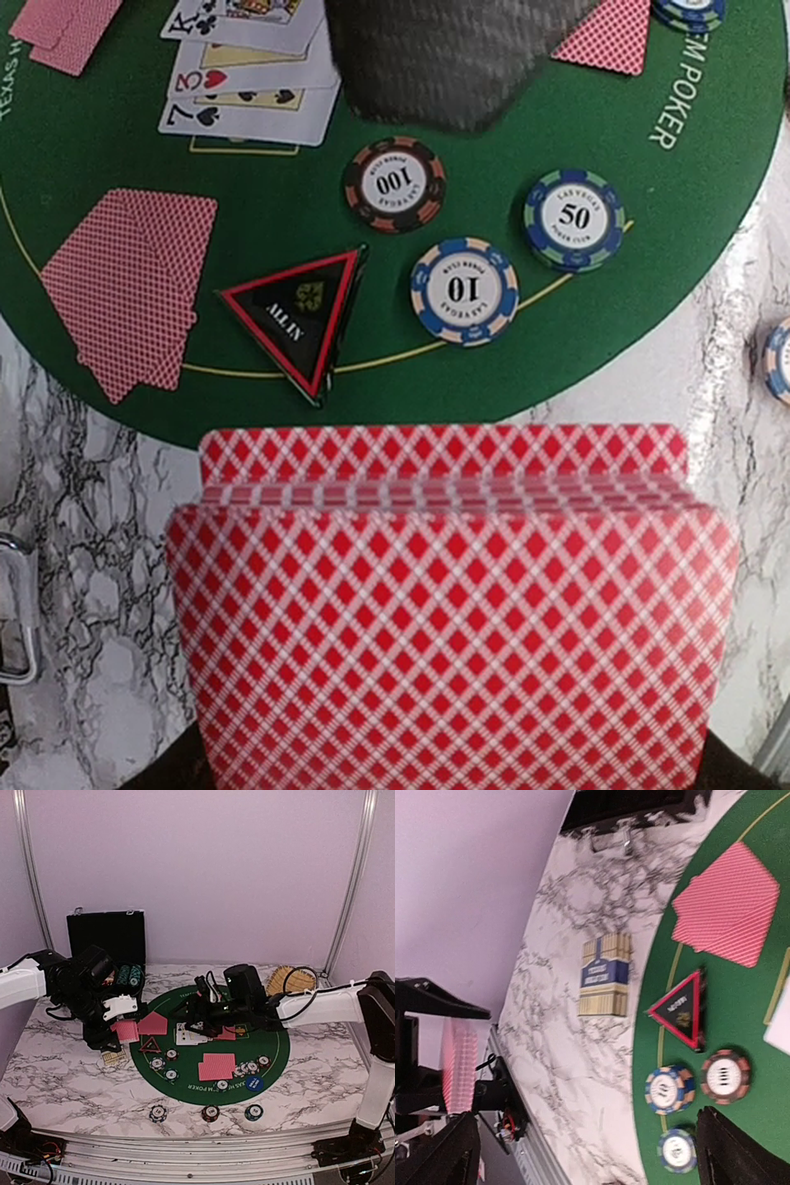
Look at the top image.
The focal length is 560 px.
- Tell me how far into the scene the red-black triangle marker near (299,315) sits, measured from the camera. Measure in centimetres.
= 21.8
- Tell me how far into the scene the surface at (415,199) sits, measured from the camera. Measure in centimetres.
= 21.1
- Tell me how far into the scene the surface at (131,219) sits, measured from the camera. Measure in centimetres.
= 24.0
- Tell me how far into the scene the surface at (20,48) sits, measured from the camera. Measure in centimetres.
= 25.0
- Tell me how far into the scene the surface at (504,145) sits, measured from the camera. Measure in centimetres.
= 21.0
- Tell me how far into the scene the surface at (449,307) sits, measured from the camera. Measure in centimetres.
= 20.5
